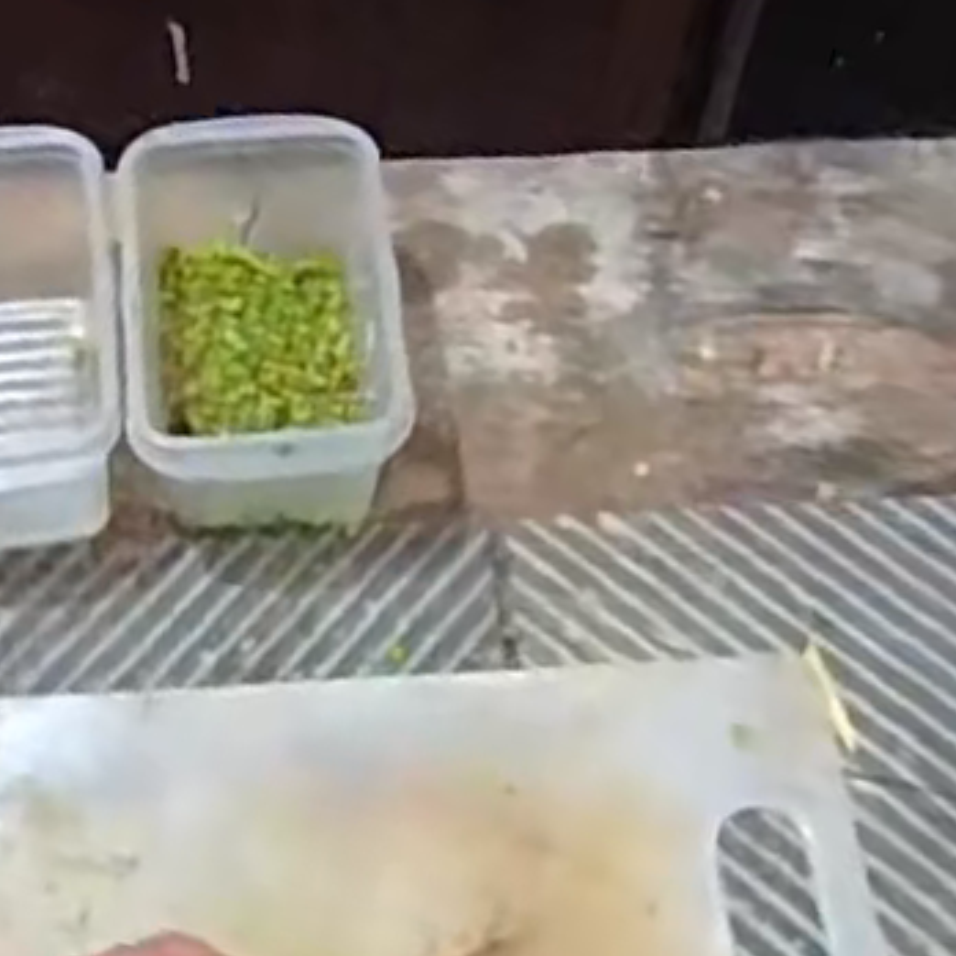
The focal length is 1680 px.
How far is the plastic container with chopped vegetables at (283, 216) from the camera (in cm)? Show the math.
Endpoints: (265, 114), (262, 525)
Real span ≈ 16.9 cm
Span in the image = √((265 - 262)² + (525 - 114)²) = 411 px
Depth = focal length · real span / span in the image = 1680 · 16.9 / 411 = 69.1 cm
